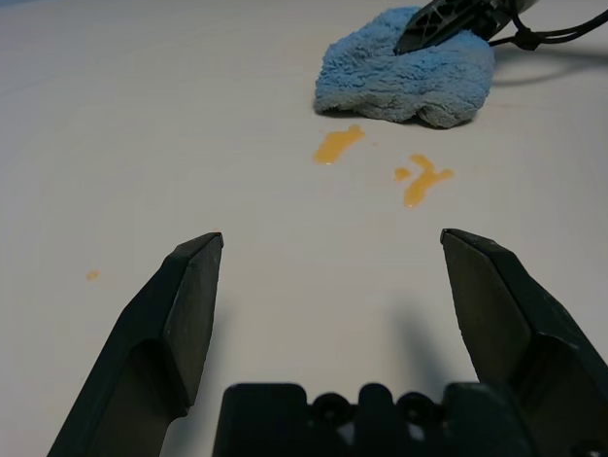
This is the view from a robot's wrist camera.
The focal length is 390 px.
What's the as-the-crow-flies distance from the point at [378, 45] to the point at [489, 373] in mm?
265 mm
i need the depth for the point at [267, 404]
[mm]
64 mm
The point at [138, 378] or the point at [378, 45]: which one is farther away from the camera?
the point at [378, 45]
